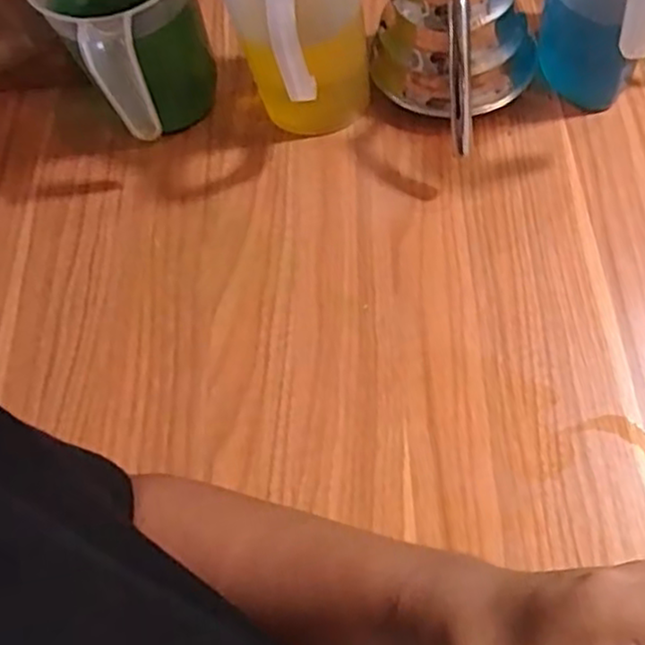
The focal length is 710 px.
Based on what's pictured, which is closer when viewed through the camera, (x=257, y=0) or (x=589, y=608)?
(x=589, y=608)

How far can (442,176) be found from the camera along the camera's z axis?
1.845 feet

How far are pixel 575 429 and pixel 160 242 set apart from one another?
1.149ft

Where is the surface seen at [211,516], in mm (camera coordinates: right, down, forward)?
(-52, 94, 362)

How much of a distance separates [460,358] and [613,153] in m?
0.222

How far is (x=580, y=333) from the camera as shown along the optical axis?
482 millimetres

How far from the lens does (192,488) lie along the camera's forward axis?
0.387 m

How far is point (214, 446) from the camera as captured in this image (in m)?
0.494

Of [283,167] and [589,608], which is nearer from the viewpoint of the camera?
[589,608]

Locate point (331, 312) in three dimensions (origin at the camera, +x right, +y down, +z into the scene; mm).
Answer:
(8, -8, 529)

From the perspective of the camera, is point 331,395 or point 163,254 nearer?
point 331,395

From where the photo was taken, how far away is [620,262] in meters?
0.504

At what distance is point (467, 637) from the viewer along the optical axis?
24.7cm

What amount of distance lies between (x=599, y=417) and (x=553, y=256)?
129 millimetres

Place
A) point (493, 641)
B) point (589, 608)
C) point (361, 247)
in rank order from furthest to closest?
point (361, 247)
point (493, 641)
point (589, 608)

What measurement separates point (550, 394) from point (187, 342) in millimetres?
264

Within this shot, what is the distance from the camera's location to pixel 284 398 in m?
0.501

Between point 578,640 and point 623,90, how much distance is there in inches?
19.51

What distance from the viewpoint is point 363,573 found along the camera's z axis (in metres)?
0.297

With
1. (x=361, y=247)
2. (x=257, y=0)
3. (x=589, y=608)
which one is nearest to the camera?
(x=589, y=608)

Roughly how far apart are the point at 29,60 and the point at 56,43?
32 mm

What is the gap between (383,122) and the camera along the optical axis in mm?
601

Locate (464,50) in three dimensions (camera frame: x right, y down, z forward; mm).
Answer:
(105, -202, 508)
